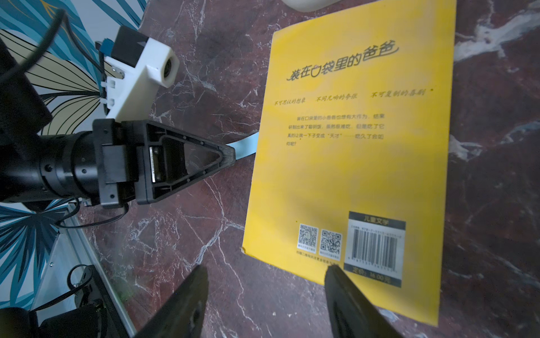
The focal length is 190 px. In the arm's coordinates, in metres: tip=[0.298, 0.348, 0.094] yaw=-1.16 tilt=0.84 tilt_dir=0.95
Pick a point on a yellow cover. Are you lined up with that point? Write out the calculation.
Yellow cover: pixel (349, 182)
Spot straight below the gripper: (306, 253)
Error right in the picture ≈ 0.036 m
Error up in the picture ≈ 0.050 m
Picture right, in the arm's axes = (cos(yaw), sin(yaw)) = (cos(-1.16), sin(-1.16)) = (0.399, -0.917)
Picture up, in the arm's axes = (-sin(yaw), cos(yaw)) = (0.917, 0.399)
Move = error right · picture right + error up · picture up = 0.036 · (0.399, -0.917) + 0.050 · (0.917, 0.399) = (0.060, -0.013) m
Target = tip + move = (0.298, 0.348) + (0.060, -0.013) = (0.358, 0.335) m
Length of the move = √(0.060² + (-0.013)²) = 0.061 m
Lined up (within 0.02 m)? 0.061 ≥ 0.02, so no
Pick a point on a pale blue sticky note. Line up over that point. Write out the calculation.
Pale blue sticky note: pixel (244, 147)
Spot straight below the gripper: (306, 253)
Error right in the picture ≈ -0.068 m
Error up in the picture ≈ 0.094 m
Picture right, in the arm's axes = (cos(yaw), sin(yaw)) = (cos(-1.16), sin(-1.16)) = (0.399, -0.917)
Picture up, in the arm's axes = (-sin(yaw), cos(yaw)) = (0.917, 0.399)
Move = error right · picture right + error up · picture up = -0.068 · (0.399, -0.917) + 0.094 · (0.917, 0.399) = (0.059, 0.100) m
Target = tip + move = (0.298, 0.348) + (0.059, 0.100) = (0.357, 0.448) m
Length of the move = √(0.059² + 0.100²) = 0.116 m
Lined up to begin with (within 0.02 m)? 0.116 ≥ 0.02, so no
